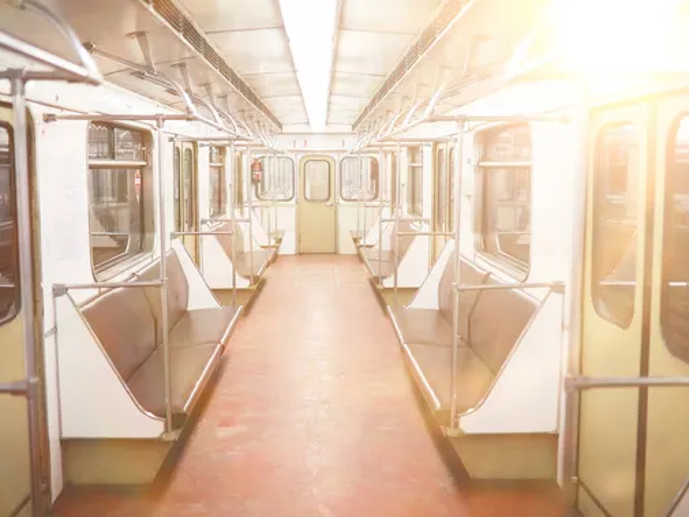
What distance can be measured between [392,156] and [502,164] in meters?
7.86

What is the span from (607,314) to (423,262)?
5491 mm

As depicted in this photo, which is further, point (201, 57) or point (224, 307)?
point (224, 307)

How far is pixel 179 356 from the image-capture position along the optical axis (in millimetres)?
5533

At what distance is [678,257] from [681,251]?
220mm

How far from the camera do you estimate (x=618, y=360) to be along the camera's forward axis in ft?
10.9

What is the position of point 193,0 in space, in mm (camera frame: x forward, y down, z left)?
(4152, -1384, 813)

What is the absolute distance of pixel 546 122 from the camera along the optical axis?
414cm

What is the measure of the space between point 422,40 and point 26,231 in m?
3.70

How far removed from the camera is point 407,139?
774 cm

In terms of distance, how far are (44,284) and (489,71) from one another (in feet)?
10.5

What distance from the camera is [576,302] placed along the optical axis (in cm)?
194

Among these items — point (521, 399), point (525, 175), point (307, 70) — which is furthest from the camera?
point (525, 175)

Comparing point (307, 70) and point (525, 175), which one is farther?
point (525, 175)

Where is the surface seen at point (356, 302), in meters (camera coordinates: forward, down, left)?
(9.73, 0.55, -0.15)

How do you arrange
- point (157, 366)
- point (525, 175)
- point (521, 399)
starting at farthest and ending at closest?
point (525, 175)
point (157, 366)
point (521, 399)

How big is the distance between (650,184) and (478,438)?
1715 millimetres

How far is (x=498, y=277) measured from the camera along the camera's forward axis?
17.5ft

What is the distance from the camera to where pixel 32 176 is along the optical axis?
354cm

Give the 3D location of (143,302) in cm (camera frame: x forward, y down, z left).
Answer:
(535, 30, 139)

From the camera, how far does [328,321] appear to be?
853 centimetres
